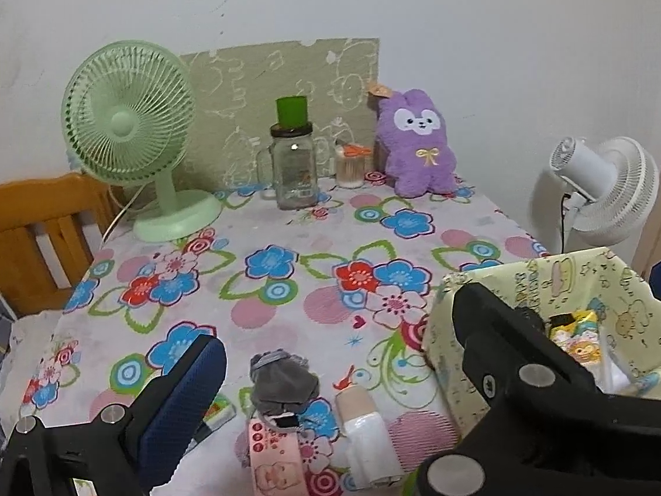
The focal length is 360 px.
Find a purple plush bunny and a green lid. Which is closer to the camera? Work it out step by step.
Purple plush bunny: at (415, 149), depth ≈ 63.1 cm
Green lid: at (292, 112), depth ≈ 54.2 cm
Depths: 54.2 < 63.1
Closer to the camera: green lid
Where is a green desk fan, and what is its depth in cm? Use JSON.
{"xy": [128, 131], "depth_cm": 38.7}
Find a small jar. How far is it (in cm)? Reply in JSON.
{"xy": [352, 169], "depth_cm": 66.9}
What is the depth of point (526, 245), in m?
0.507
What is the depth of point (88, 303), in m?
0.381
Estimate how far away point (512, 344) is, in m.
0.074
